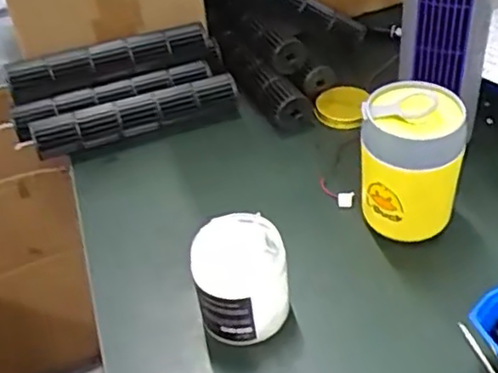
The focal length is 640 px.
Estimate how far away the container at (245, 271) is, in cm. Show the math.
Opposite edges: (239, 212), (239, 346)
Real size ≈ 11.0 cm
Apparent size = 346 - 212 = 134 px
Distance from the camera = focal length × real size / apparent size = 640 × 11.0 / 134 = 52.5 cm
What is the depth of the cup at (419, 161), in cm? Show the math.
Opposite edges: (413, 80), (413, 241)
Real size ≈ 14.9 cm
Apparent size = 241 - 80 = 161 px
Distance from the camera = focal length × real size / apparent size = 640 × 14.9 / 161 = 59.2 cm
